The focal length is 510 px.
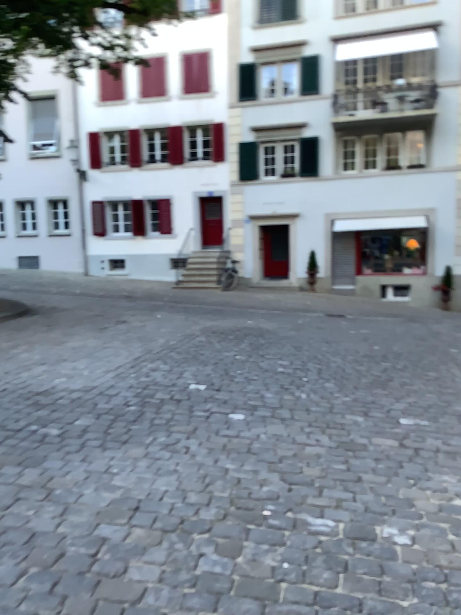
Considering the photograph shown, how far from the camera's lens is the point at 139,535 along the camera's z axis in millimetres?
2322

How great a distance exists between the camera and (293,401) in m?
4.50

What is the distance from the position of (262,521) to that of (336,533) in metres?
0.35

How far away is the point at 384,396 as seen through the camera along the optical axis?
4.68m

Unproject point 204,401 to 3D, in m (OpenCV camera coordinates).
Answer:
(-0.22, 0.88, 4.44)

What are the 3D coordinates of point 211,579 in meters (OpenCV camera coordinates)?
(-0.07, 1.11, 2.04)

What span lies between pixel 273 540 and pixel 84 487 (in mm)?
1096

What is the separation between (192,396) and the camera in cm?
457

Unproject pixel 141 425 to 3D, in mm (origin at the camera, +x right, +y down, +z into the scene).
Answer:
(-653, 925, 3781)

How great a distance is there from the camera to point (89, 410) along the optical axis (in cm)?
406

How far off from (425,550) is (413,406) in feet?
7.45

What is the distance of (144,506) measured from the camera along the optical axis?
2582 mm

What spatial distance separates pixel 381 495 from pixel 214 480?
93 centimetres

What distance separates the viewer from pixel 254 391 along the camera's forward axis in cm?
477

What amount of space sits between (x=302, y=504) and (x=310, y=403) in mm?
1837

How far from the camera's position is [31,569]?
2062 mm

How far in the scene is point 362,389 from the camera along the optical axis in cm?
489
